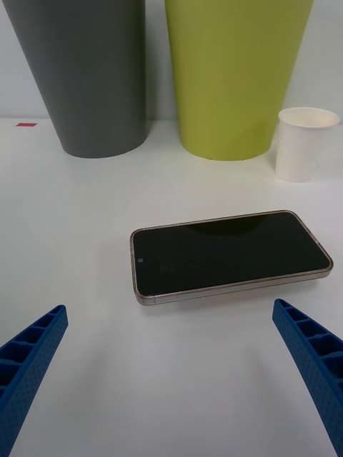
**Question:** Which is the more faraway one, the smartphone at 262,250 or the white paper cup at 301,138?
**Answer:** The white paper cup.

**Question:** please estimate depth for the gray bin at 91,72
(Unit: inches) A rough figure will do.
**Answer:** 15 inches.

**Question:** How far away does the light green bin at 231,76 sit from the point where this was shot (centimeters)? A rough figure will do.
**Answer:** 35 centimeters.

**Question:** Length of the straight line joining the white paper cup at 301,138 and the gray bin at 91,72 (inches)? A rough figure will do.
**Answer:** 11 inches.

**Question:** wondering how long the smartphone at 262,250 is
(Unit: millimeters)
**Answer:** 163 millimeters.

